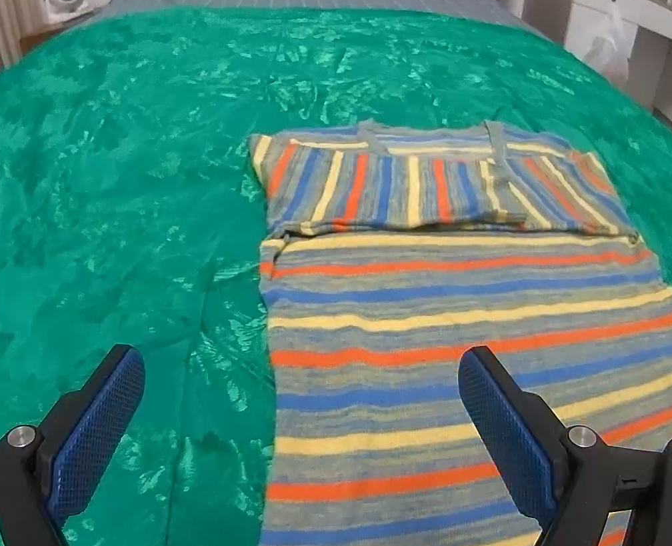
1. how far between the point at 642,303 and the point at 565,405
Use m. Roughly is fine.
0.14
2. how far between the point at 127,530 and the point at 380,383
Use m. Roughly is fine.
0.17
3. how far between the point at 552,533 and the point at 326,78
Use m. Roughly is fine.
0.60
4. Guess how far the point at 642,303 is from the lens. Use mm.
279
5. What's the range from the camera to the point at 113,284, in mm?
277
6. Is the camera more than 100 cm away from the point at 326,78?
nope
